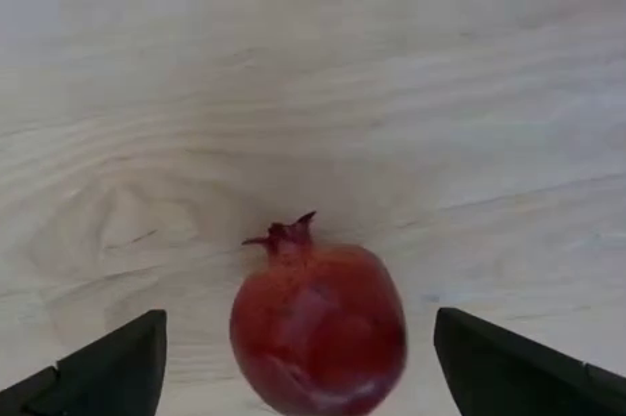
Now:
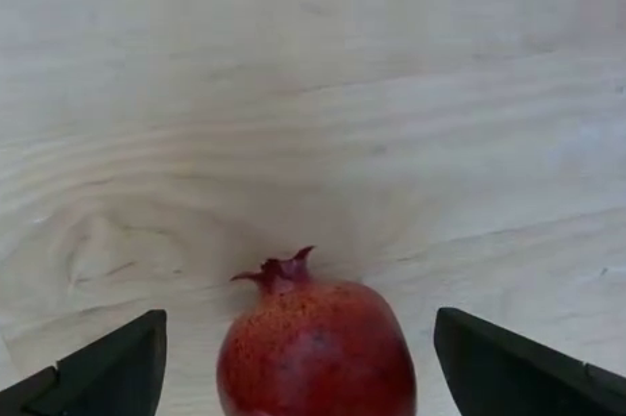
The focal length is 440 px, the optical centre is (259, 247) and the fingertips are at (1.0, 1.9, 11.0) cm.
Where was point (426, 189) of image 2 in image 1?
[421, 160]
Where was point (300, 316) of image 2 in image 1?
[303, 277]
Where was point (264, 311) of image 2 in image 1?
[270, 272]
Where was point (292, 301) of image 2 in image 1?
[296, 263]
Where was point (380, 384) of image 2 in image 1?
[374, 335]
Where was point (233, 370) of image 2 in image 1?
[243, 319]
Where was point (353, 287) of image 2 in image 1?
[354, 250]
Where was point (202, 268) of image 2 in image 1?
[216, 234]
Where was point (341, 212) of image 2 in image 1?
[344, 181]
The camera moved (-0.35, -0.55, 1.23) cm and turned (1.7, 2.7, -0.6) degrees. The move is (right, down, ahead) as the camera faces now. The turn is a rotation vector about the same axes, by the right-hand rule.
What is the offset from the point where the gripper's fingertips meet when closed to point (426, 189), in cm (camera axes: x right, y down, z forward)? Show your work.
In image 1: (421, 160)
Lens distortion: small
With the camera's turn undone = (421, 160) rotated by (-1.7, -2.7, 0.6) degrees = (398, 176)
Parallax in x = 398 − 426 = -28 px
Pixels from centre = 398 − 259 = 139 px
Depth = (focal length × move right − pixels from centre × move ahead) ÷ parallax = (440 × (-0.35) − 139 × 1.23) ÷ (-28) = (-154 − 170.97) ÷ (-28) = -324.97 ÷ (-28) = 11.6 cm
Right of the camera = (x − centre x) × depth ÷ focal length = (426 − 259) × 11.6 ÷ 440 = 4.4 cm
Down from the camera = (y − centre y) × depth ÷ focal length = (189 − 247) × 11.6 ÷ 440 = -1.5 cm
From the fingertips = (right, down, depth) − fingertips = (4.4, -1.5, 11.6) − (1.0, 1.9, 11.0) = (3.4, -3.4, 0.6) cm
Would closing now pinch that exact spot? no
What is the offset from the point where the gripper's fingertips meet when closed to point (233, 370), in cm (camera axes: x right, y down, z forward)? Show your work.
In image 1: (243, 319)
Lens distortion: small
With the camera's turn undone = (243, 319) rotated by (-1.7, -2.7, 0.6) degrees = (221, 332)
Parallax in y = 332 − 370 = -38 px
Pixels from centre = 332 − 247 = 85 px
Depth = (focal length × move down − pixels from centre × move ahead) ÷ parallax = (440 × (-0.55) − 85 × 1.23) ÷ (-38) = (-242 − 104.55) ÷ (-38) = -346.55 ÷ (-38) = 9.1 cm
Right of the camera = (x − centre x) × depth ÷ focal length = (233 − 259) × 9.1 ÷ 440 = -0.5 cm
Down from the camera = (y − centre y) × depth ÷ focal length = (370 − 247) × 9.1 ÷ 440 = 2.5 cm
From the fingertips = (right, down, depth) − fingertips = (-0.5, 2.5, 9.1) − (1.0, 1.9, 11.0) = (-1.5, 0.6, -1.9) cm
Would closing now pinch that exact spot? yes
